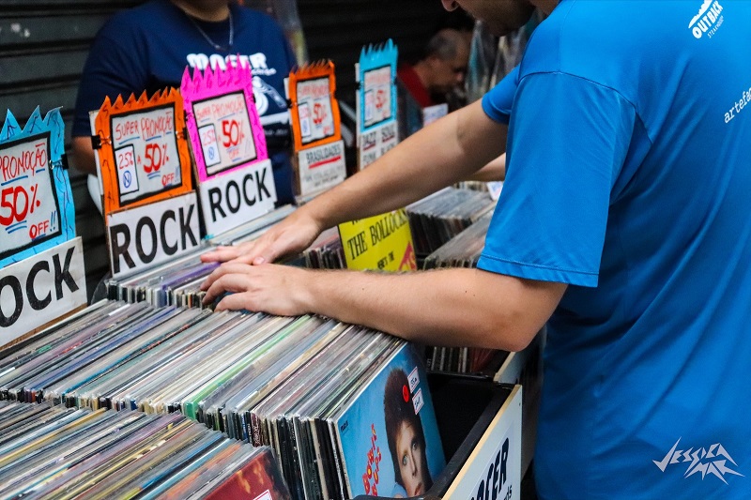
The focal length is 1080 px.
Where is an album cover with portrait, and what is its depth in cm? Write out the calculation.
Pixel: (391, 431)
Edges: (384, 495), (403, 345)
Apparent size = √((403 - 384)² + (495 - 345)²) = 151 px
True size ≈ 28.0 cm
Distance from the camera = focal length × true size / apparent size = 1080 × 28.0 / 151 = 200.3 cm
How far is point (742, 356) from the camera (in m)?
2.121
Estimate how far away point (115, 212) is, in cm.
236.4
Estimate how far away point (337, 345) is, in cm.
205.7
